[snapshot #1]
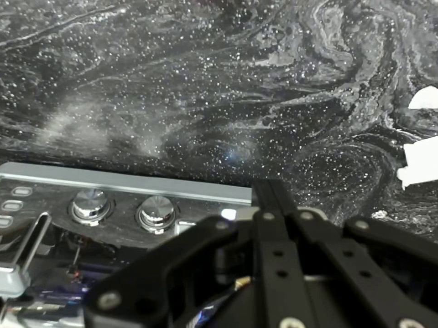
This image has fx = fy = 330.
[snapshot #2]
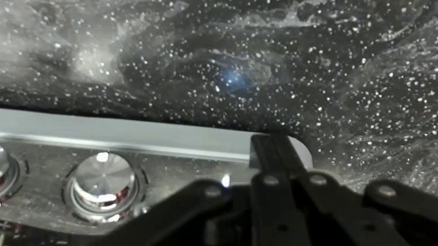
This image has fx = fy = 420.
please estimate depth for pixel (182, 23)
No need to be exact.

about 20 centimeters

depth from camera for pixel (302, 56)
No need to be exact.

about 21 centimeters

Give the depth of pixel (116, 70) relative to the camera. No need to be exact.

about 21 centimeters

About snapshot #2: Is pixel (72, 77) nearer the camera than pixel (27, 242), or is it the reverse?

pixel (27, 242)

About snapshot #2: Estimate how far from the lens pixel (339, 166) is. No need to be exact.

about 26 centimeters

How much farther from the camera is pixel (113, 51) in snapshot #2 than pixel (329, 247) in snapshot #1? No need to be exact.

11 centimeters

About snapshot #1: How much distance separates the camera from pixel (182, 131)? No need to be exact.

about 30 centimeters

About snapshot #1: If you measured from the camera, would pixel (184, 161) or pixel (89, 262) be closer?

pixel (89, 262)

